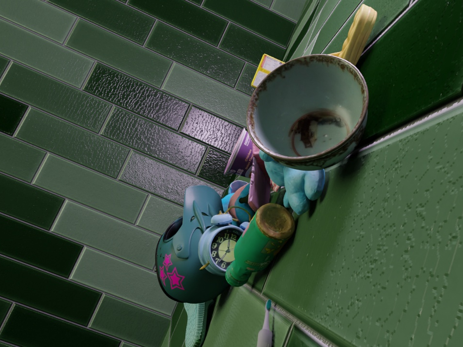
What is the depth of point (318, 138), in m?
0.540
